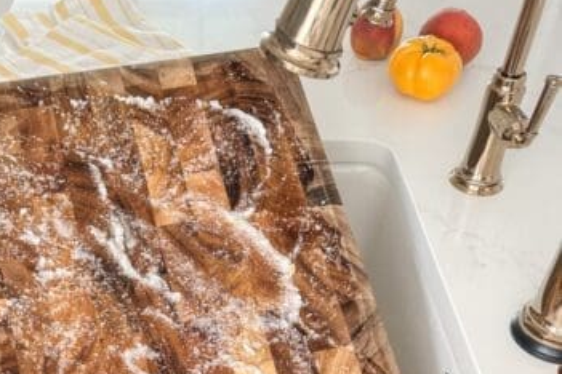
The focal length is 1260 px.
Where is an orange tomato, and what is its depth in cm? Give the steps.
Pixel: (425, 67)
Edge pixels: (389, 74), (461, 61)
Span in the image = √((461 − 389)² + (74 − 61)²) = 73 px
Actual span ≈ 7.7 cm
Distance from the camera = focal length × actual span / span in the image = 1260 × 7.7 / 73 = 132.9 cm
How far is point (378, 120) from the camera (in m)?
1.336
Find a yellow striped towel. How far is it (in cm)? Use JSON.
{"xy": [76, 37], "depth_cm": 144.9}
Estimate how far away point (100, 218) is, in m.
1.180
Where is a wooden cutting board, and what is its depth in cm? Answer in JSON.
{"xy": [162, 339], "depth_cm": 112.9}
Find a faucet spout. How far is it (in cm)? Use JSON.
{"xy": [513, 67], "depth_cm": 113.3}
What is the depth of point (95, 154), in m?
1.204
